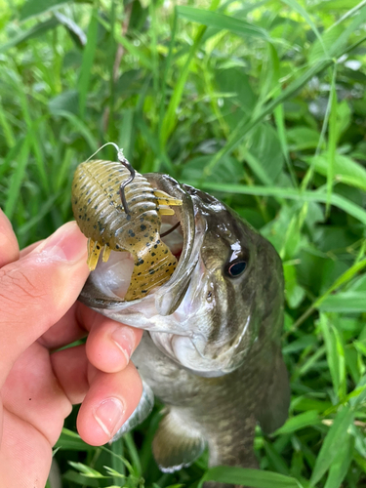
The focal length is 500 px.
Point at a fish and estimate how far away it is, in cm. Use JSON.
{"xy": [202, 331], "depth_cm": 22.1}
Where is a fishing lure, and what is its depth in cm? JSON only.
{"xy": [123, 221], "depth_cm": 18.1}
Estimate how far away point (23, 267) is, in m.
0.205
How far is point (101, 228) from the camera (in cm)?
18.4
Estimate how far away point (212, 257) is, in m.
0.210
